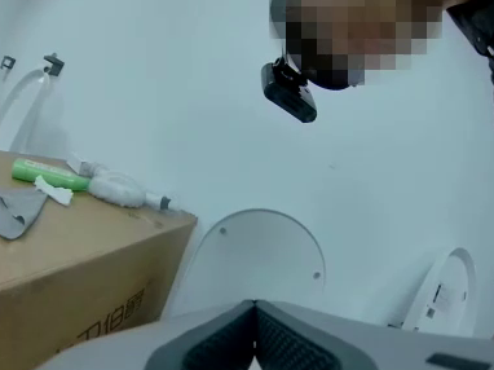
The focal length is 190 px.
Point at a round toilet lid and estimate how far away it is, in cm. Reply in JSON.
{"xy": [256, 255], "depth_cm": 48.0}
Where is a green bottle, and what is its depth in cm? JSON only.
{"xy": [78, 183], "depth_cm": 44.1}
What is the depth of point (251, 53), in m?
0.685
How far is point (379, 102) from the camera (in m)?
0.649
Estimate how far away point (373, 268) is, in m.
0.686
